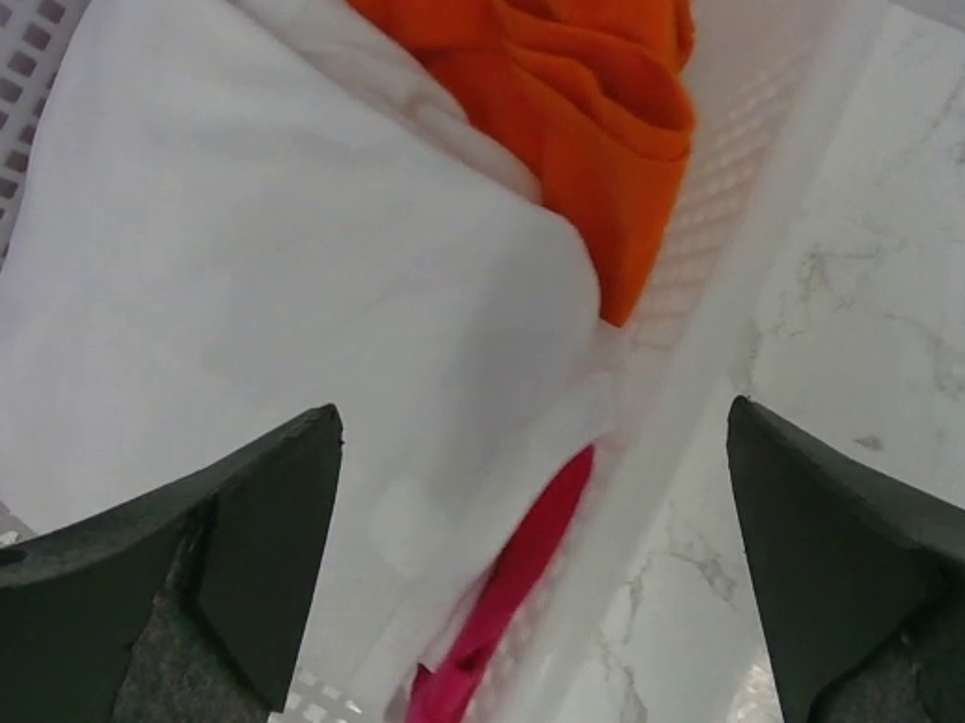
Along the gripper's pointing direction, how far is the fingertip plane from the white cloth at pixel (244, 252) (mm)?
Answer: 85 mm
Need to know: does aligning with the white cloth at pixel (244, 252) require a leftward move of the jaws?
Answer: Yes
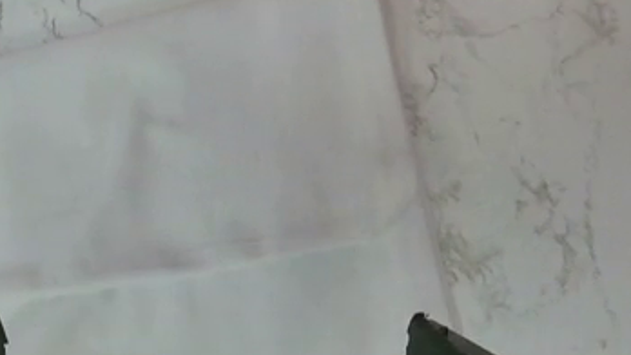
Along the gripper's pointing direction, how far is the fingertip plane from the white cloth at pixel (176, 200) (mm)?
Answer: 137 mm
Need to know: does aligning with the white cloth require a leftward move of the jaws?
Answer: Yes
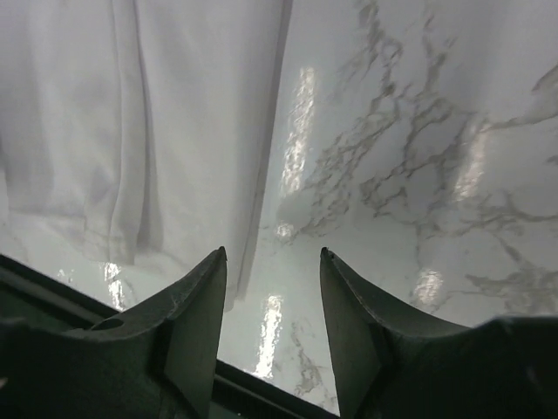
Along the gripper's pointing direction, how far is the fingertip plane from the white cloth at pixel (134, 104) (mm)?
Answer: 86 mm
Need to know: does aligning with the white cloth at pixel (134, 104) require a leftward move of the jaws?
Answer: Yes
